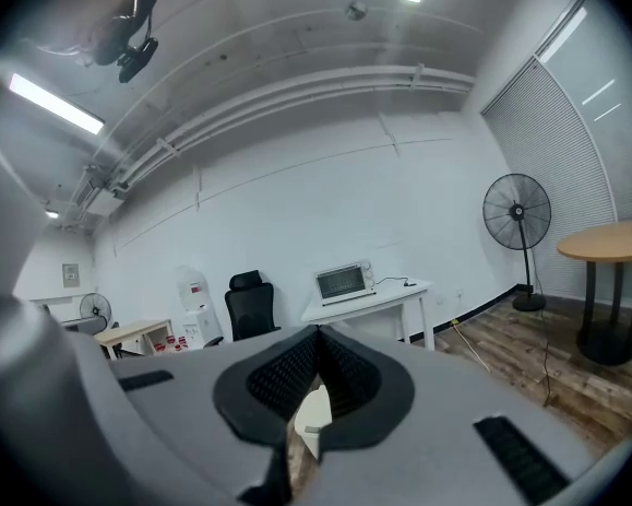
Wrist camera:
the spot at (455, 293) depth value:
1.45 m
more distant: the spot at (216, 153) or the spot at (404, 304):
The spot at (216, 153)
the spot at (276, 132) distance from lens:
1.70 m
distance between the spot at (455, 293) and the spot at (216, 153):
3.38 m
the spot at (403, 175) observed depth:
1.52 m
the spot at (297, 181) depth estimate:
1.65 m
